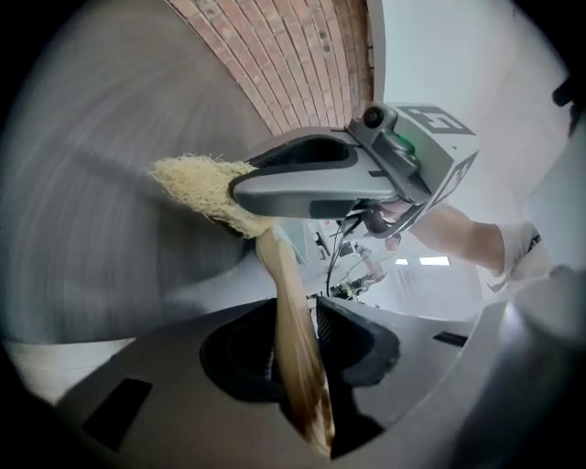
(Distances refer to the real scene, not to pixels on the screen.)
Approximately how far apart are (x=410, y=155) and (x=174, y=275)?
0.20 m

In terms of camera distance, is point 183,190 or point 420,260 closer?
point 183,190

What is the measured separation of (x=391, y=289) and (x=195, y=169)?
14.085 feet

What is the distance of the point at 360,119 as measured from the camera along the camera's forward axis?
11.2 centimetres

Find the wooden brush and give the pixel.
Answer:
(277,274)

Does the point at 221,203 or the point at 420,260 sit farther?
the point at 420,260

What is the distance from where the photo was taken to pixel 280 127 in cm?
69.6

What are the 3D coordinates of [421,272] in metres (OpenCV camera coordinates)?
(3.324, 1.098, 2.807)

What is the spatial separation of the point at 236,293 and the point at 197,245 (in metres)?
0.05

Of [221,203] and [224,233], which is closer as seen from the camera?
[221,203]

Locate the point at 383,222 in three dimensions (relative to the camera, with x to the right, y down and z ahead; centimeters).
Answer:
(8.7, -0.9, 12.4)

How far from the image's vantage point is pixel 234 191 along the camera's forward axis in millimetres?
94

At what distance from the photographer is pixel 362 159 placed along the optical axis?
10.4cm

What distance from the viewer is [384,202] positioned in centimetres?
11.9

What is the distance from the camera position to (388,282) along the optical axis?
315.4cm

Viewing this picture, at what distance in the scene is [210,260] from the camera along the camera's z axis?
0.09m

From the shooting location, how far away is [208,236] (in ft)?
0.33

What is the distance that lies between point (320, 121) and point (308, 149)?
0.86 meters
